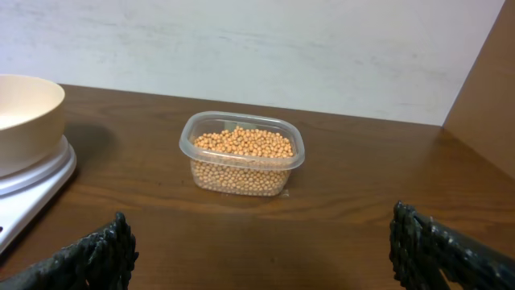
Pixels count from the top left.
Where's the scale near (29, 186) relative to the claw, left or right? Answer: Going by the photo, left.
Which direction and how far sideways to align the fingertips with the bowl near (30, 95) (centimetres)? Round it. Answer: Something like 29 centimetres left.
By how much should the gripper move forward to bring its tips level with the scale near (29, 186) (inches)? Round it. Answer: 6 inches ahead.
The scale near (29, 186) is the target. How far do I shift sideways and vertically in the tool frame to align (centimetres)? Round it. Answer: The gripper should go 25 centimetres left and 9 centimetres down.
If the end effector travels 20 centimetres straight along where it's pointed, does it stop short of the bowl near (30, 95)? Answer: yes
